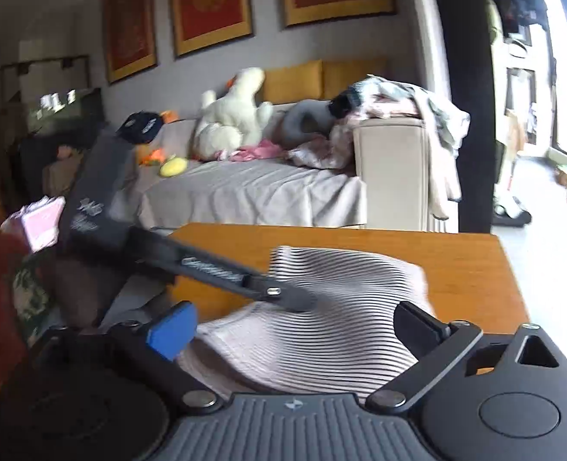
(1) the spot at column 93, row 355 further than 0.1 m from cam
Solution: No
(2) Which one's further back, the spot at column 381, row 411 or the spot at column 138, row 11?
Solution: The spot at column 138, row 11
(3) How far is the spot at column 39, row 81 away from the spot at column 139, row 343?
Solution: 3.42 m
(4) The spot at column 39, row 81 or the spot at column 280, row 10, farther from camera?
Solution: The spot at column 39, row 81
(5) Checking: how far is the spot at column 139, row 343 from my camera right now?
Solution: 0.08 m
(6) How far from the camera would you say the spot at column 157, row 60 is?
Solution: 1.96 m
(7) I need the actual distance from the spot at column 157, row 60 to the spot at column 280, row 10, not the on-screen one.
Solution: 0.98 m
